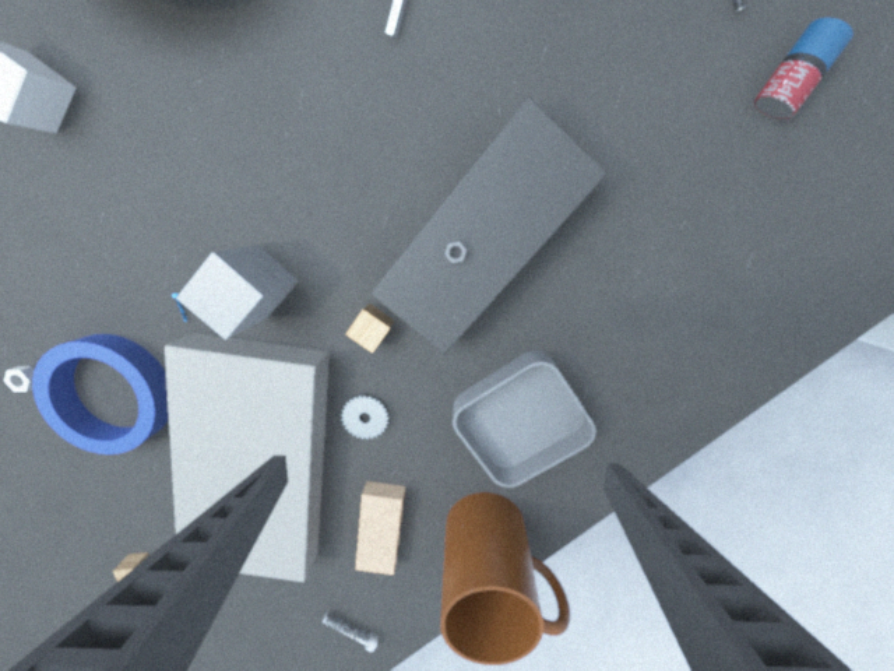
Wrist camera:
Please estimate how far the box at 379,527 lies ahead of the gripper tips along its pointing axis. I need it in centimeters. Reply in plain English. The along-axis distance from the fingertips to the box at 379,527 works out to 18.6 centimeters.
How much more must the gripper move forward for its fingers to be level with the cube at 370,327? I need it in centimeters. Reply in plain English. The axial distance from the jaws to the cube at 370,327 is 18.4 centimeters.
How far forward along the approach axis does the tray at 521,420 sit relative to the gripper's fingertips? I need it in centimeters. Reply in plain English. Depth-wise, along the approach, the tray at 521,420 lies in front of the fingers by 20.1 centimeters.
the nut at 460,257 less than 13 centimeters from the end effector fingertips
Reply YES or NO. NO.
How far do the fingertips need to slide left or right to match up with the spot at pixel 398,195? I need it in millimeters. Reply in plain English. The off-center distance of the spot at pixel 398,195 from the gripper centerline is 38 millimeters to the left.
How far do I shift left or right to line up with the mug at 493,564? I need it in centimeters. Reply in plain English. Laterally, the mug at 493,564 lies away from the gripper tips by 3.3 centimeters to the right.
